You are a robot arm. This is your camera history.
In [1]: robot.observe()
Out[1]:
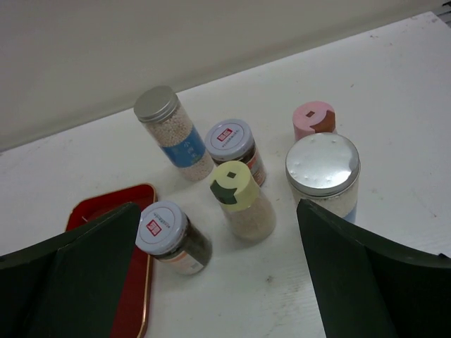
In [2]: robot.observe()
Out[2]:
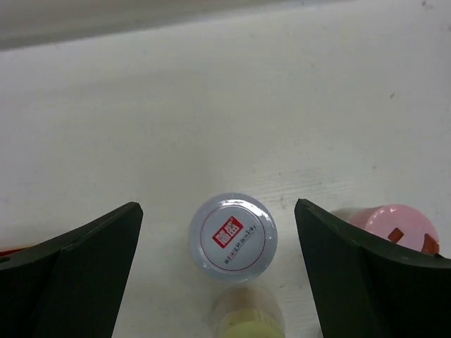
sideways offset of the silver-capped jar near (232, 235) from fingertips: 0.9cm to the right.
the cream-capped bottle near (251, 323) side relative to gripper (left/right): Right.
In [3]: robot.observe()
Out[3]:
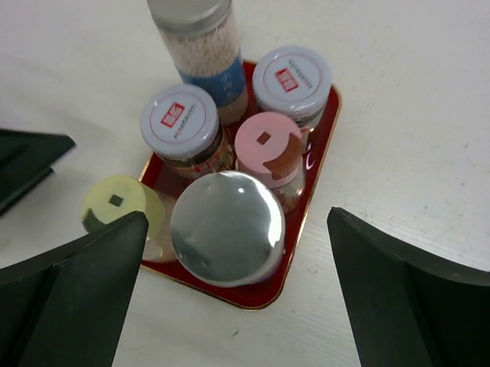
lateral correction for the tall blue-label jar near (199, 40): Left.
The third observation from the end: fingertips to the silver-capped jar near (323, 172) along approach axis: 5.9cm.
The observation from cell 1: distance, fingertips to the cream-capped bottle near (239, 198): 13.8cm.
